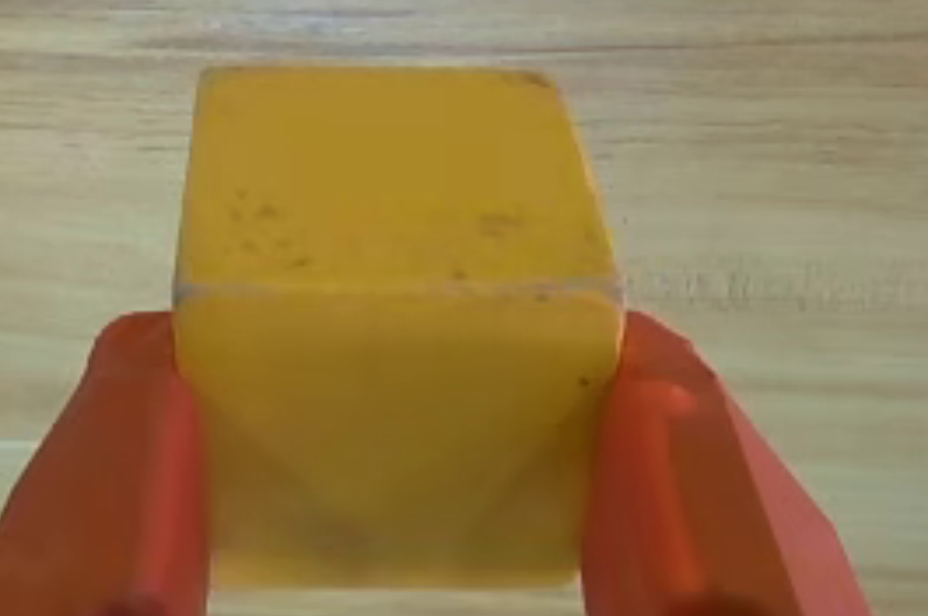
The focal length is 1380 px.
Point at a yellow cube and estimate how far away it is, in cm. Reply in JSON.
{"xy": [397, 288], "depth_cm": 12.5}
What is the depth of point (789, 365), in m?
0.289
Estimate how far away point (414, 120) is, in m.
0.146
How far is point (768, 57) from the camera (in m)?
0.251
